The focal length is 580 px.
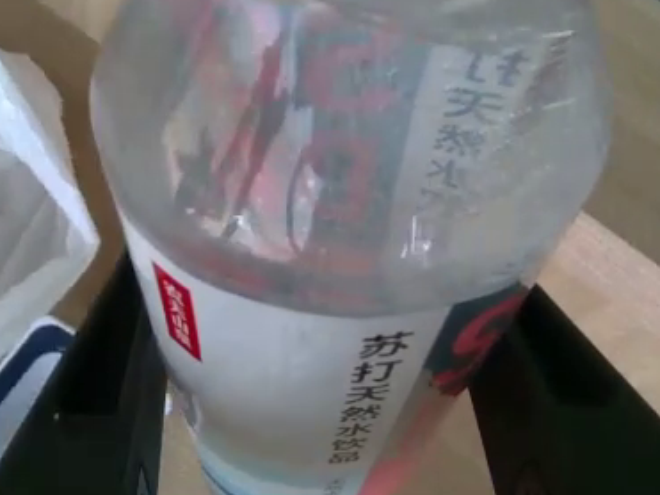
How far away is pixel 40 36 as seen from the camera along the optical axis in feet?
1.743

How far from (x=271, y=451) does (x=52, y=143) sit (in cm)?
32.9

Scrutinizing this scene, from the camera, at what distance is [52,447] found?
70mm

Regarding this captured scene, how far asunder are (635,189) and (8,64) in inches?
14.20

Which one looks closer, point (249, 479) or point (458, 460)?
point (249, 479)

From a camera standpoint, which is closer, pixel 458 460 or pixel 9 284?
pixel 9 284

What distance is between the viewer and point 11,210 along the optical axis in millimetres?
384

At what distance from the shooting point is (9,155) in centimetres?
40.4

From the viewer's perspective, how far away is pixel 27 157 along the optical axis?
351 mm

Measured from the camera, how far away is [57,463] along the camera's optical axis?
6.8 centimetres

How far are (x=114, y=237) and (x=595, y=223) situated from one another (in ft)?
1.029

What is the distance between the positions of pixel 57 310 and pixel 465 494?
33.3 cm

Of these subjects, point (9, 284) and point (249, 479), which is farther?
point (9, 284)

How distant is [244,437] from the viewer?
94mm

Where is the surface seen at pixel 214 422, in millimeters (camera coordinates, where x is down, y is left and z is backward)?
(30, 20, -95)

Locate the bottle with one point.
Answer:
[347, 212]

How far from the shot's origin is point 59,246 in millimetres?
369

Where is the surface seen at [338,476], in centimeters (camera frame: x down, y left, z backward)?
(4.1, -0.1, -10.3)
